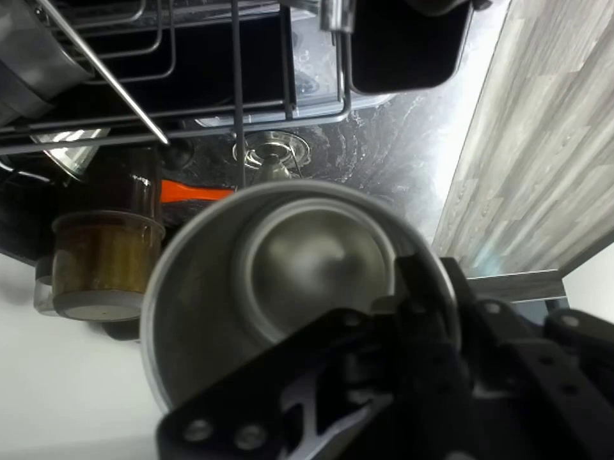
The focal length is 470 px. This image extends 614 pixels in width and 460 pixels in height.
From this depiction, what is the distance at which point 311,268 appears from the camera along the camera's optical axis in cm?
21.5

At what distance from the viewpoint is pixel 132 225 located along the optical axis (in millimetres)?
523

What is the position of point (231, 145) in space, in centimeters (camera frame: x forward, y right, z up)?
(60.2, -9.4, 10.7)

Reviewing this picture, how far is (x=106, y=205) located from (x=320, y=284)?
14.57 inches

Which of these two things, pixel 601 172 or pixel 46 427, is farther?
pixel 601 172

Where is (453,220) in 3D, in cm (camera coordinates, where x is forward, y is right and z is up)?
(362.1, 115.7, 7.8)

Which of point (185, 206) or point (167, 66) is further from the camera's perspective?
point (185, 206)

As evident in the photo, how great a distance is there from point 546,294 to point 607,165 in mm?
2880

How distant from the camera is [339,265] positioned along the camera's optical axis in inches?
8.46

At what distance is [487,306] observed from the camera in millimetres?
125

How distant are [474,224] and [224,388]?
3.896 meters

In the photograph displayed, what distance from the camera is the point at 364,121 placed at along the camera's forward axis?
58.3 centimetres

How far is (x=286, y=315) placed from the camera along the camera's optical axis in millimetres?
212

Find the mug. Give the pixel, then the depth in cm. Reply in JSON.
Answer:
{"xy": [314, 268], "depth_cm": 21.5}

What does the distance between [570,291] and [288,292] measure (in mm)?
5679

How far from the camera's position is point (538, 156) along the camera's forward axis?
270.7 centimetres

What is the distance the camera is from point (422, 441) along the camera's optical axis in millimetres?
72
